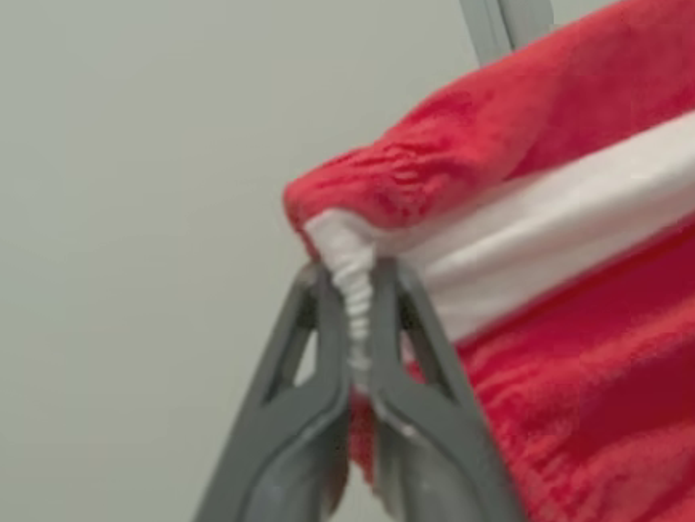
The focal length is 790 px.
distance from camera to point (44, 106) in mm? It's roughly 489 millimeters from the lens.
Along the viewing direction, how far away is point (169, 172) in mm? The depth is 519 millimeters.
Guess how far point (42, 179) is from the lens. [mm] It's 495 millimeters away.
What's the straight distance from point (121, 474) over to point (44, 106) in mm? The distance is about 247 millimeters.
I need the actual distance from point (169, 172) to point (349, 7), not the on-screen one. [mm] Roughly 168 millimeters in a straight line.
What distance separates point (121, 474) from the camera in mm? Its depth is about 537 millimeters.
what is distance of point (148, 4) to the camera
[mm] I'd estimate 498 millimeters.
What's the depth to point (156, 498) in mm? That's 546 millimeters.
